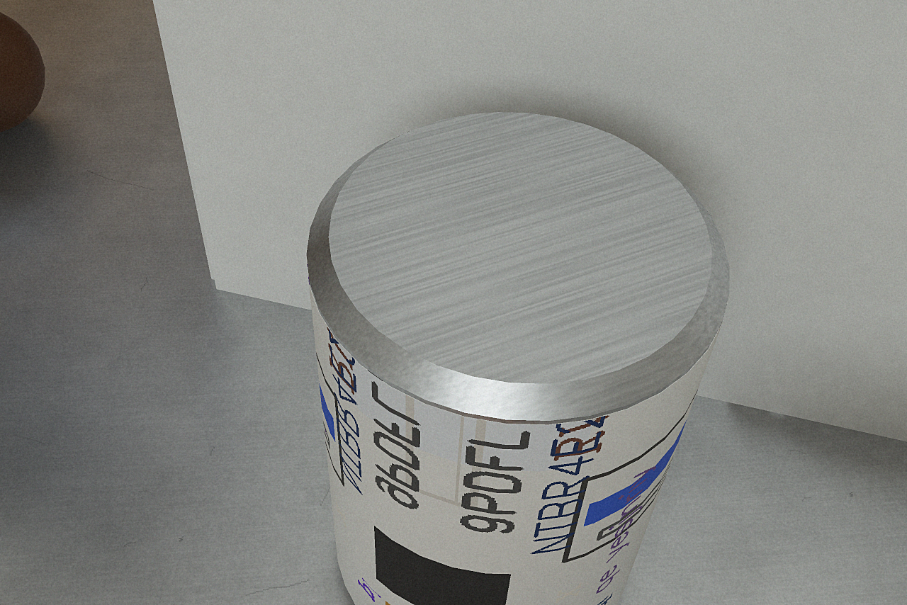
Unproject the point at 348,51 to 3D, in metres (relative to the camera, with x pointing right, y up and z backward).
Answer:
(-0.024, 0.058, -0.231)

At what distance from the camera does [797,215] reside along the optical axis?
23.3 cm

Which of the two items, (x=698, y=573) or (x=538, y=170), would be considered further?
(x=698, y=573)

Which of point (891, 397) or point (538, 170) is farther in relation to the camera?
point (891, 397)

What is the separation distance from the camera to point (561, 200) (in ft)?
0.588

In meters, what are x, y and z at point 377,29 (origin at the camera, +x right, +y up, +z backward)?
(-0.017, 0.061, -0.224)

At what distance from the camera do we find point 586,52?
0.707 feet

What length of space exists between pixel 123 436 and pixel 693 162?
0.165m

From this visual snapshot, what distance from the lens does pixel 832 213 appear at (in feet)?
0.755

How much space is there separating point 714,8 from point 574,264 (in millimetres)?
69

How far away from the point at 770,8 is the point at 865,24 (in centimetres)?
1.8

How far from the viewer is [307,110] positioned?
247 millimetres

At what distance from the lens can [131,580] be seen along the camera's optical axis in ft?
0.804

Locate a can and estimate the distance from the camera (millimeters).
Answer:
[506, 357], 155 millimeters

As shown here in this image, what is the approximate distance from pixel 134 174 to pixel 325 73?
0.431ft

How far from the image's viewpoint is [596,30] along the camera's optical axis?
0.692ft

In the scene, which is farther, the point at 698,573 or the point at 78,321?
the point at 78,321

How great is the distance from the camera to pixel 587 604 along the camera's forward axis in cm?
21.3
